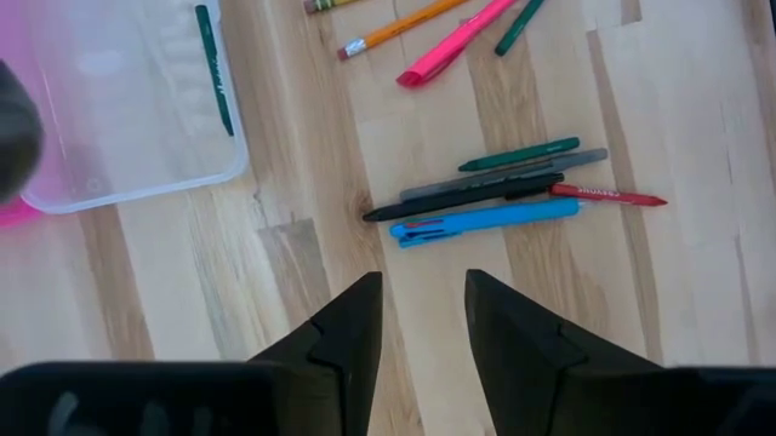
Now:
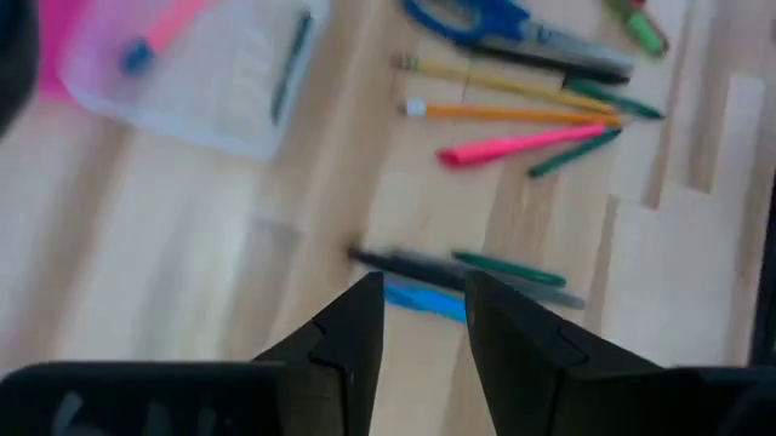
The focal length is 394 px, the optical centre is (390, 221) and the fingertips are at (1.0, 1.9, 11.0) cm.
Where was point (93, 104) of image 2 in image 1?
[70, 208]
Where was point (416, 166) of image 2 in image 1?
[384, 103]
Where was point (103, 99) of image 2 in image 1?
[76, 201]
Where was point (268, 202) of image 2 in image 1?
[268, 208]
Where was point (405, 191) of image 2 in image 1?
[386, 133]
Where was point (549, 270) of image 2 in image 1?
[557, 136]
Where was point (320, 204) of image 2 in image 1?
[314, 185]
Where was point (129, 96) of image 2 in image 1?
[94, 188]
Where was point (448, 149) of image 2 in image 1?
[406, 70]
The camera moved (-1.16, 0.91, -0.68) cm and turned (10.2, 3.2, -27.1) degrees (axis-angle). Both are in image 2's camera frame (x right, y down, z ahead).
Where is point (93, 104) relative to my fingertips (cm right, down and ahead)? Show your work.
In image 1: (70, 208)
Lens distortion: small
With the camera's turn undone = (70, 208) rotated by (-10.2, -3.2, 27.1) degrees = (67, 123)
Disparity in x = 67 − 93 = -26 px
Pixels from centre = 67 − 390 = -323 px
Depth = (focal length × move right − pixels from centre × move ahead) / disparity = (394 × (-1.16) − (-323) × (-0.68)) / (-26) = (-457.04 − 219.64) / (-26) = -676.68 / (-26) = 26.0 cm
Right of the camera ≈ -19.9 cm
Down from the camera ≈ -7.9 cm
From the fingertips = (right, down, depth) − fingertips = (-19.9, -7.9, 26.0) − (1.0, 1.9, 11.0) = (-20.9, -9.8, 15.0) cm
Is that point where the fingertips would close? no
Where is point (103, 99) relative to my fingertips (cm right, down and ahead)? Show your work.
In image 1: (76, 201)
Lens distortion: small
With the camera's turn undone = (76, 201) rotated by (-10.2, -3.2, 27.1) degrees = (77, 120)
Disparity in x = 77 − 103 = -26 px
Pixels from centre = 77 − 390 = -313 px
Depth = (focal length × move right − pixels from centre × move ahead) / disparity = (394 × (-1.16) − (-313) × (-0.68)) / (-26) = (-457.04 − 212.84) / (-26) = -669.88 / (-26) = 25.8 cm
Right of the camera ≈ -19.1 cm
Down from the camera ≈ -8.1 cm
From the fingertips = (right, down, depth) − fingertips = (-19.1, -8.1, 25.8) − (1.0, 1.9, 11.0) = (-20.1, -10.0, 14.8) cm
Is that point where the fingertips would close? no
